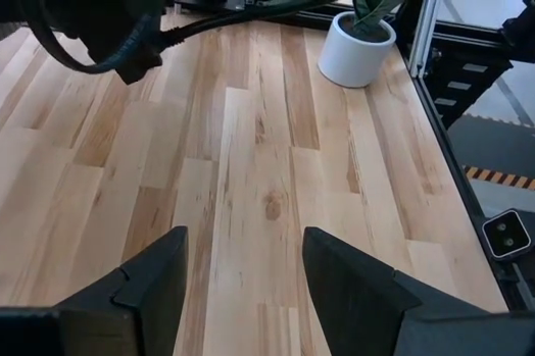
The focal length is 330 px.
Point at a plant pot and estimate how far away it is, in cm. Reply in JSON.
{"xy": [352, 57], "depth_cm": 48.7}
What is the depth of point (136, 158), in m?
0.395
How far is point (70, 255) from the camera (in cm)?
31.9
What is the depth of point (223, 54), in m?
0.537
